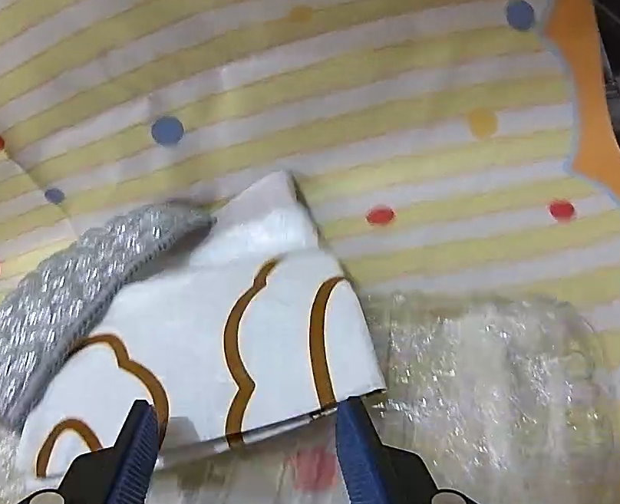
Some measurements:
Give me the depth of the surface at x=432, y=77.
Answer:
approx. 20 centimeters
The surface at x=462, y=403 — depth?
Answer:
approx. 14 centimeters
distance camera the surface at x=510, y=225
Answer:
approx. 19 centimeters
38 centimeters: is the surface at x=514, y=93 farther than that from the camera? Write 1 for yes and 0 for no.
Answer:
0
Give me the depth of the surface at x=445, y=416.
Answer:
approx. 14 centimeters
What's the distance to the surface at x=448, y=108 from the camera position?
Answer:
approx. 21 centimeters
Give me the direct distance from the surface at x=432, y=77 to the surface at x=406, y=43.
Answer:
approx. 2 centimeters
